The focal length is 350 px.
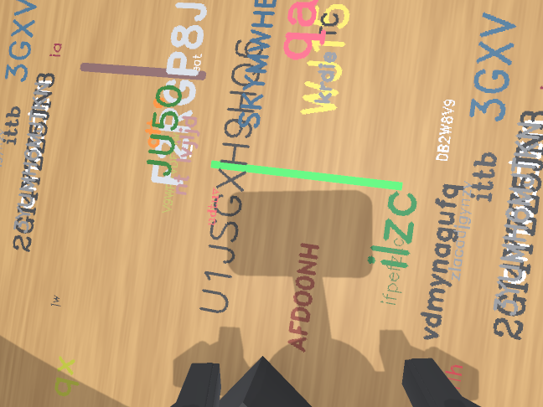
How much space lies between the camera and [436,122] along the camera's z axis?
18.3cm

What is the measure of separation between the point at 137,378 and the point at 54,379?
5.5 centimetres

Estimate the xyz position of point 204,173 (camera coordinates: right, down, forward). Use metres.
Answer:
(-0.039, -0.017, 0.200)

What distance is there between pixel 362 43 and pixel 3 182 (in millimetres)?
233

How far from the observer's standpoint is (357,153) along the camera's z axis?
0.189 metres

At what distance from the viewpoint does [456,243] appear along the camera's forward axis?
0.591ft

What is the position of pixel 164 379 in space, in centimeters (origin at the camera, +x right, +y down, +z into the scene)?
(-6.1, 10.1, 20.0)

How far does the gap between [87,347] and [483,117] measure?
25.5 cm

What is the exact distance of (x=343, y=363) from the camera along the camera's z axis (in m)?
0.186

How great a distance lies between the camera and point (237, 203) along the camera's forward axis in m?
0.197

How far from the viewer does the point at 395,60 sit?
0.187 m

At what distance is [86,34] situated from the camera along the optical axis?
214 mm

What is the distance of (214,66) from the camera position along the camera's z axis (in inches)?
7.94

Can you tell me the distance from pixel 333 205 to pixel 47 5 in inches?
8.62

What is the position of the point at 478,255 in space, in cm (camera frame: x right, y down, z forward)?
(10.4, 2.6, 17.8)

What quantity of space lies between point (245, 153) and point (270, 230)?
4.6 centimetres

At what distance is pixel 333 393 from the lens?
18.6 cm
